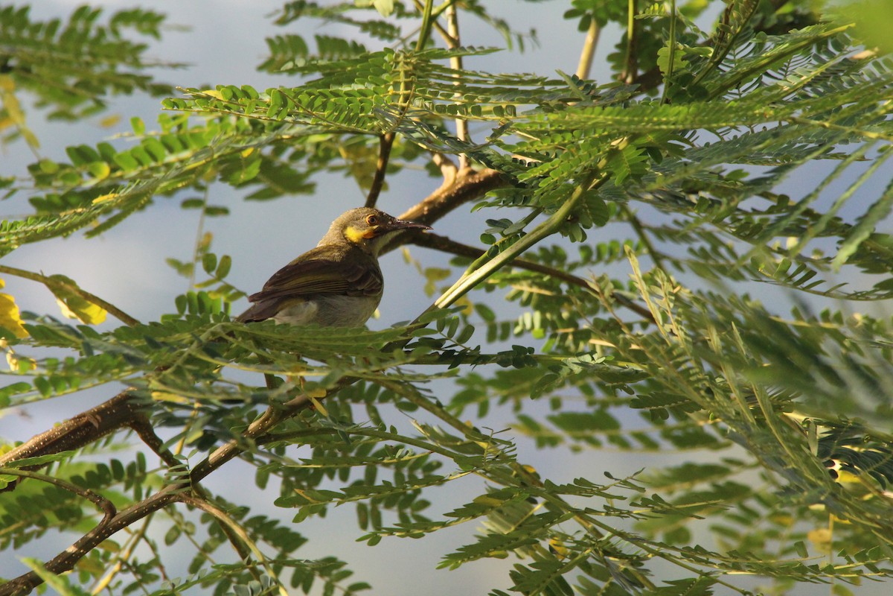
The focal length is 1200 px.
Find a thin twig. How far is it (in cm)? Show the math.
Pixel: (521, 264)
Edge pixels: (415, 236), (651, 314)
Size in pixels = sqrt((651 - 415)^2 + (314 - 236)^2) = 249 px
Actual size ≈ 12.9 cm
Depth = focal length * actual size / size in pixels = 1200 * 12.9 / 249 = 62.2 cm
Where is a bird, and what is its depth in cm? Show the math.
Pixel: (332, 276)
Edge pixels: (239, 322), (414, 222)
Size in pixels = sqrt((414 - 239)^2 + (322 - 222)^2) = 202 px
Actual size ≈ 11.9 cm
Depth = focal length * actual size / size in pixels = 1200 * 11.9 / 202 = 70.7 cm
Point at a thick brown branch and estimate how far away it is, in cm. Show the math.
Pixel: (455, 194)
Edge pixels: (400, 218), (498, 173)
Size in pixels = sqrt((498 - 400)^2 + (218 - 173)^2) = 108 px
Actual size ≈ 5.6 cm
Depth = focal length * actual size / size in pixels = 1200 * 5.6 / 108 = 62.2 cm
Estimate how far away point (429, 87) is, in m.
0.493
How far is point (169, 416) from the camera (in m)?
0.421
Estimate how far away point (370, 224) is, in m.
0.786
